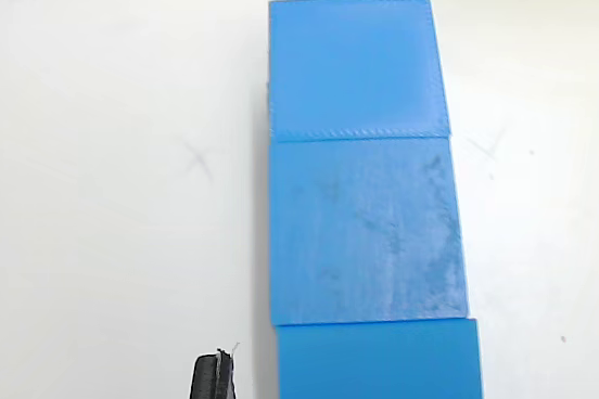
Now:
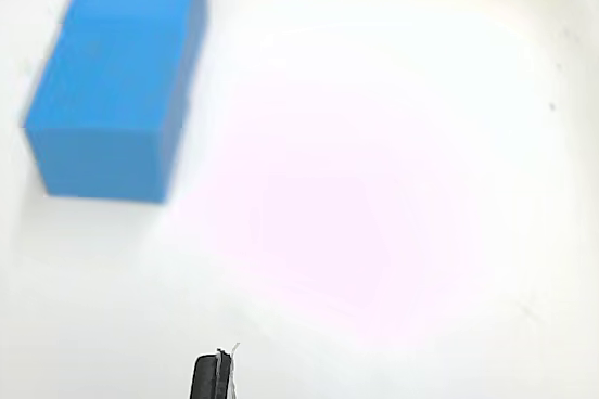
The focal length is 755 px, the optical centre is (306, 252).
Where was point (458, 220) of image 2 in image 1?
out of view
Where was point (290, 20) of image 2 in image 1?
[505, 66]
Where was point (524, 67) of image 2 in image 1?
out of view
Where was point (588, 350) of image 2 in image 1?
out of view
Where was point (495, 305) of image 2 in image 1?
out of view
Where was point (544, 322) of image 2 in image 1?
out of view
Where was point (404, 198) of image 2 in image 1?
out of view
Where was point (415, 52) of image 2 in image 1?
out of view
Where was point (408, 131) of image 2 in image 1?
out of view
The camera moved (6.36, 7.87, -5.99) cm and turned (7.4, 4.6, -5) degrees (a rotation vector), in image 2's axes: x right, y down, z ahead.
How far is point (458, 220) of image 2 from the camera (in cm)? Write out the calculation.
Same point in image 1: out of view, so can't triangulate
Depth by eye ≈ 28.9 cm
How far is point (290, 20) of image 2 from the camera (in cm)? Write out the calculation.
Same point in image 1: (505, 66)
Lens distortion: too large to triangulate
Depth by eye ≈ 33.0 cm
